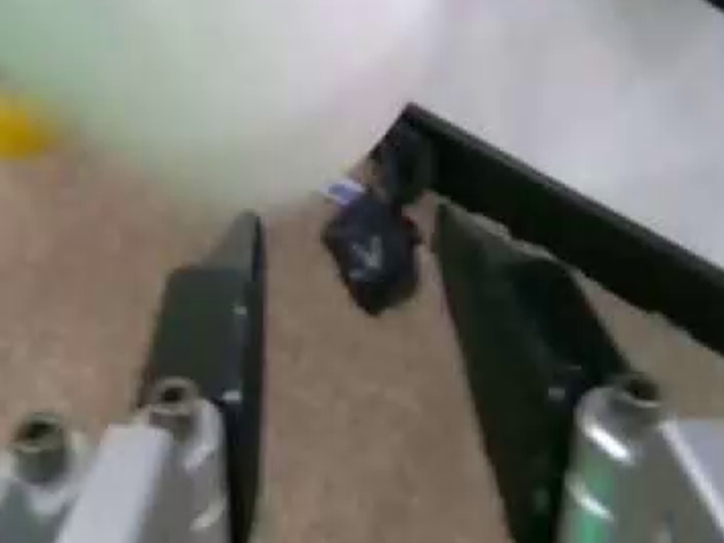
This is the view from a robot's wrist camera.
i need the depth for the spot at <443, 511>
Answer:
43.8 centimetres
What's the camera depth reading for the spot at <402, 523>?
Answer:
42.9 centimetres
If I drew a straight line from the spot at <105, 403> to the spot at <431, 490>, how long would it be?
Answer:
22.2 centimetres
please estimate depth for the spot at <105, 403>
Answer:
43.3 centimetres
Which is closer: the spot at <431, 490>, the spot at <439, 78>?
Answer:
The spot at <431, 490>
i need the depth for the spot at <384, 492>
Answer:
43.8 centimetres
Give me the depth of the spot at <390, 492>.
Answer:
43.9 centimetres
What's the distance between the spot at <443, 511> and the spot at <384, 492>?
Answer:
3.9 centimetres
